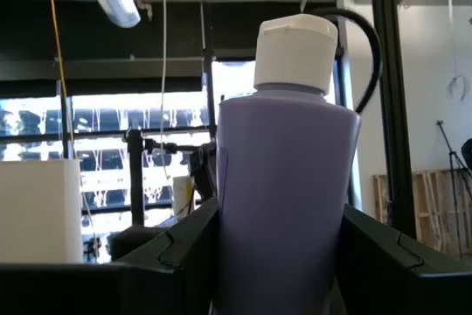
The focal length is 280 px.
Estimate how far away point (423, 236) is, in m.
3.13
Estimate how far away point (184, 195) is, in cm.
135.1
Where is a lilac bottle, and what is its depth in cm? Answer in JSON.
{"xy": [288, 134], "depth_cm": 7.5}
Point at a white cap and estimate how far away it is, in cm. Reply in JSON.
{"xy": [296, 42], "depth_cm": 8.0}
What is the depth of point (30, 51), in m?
2.73
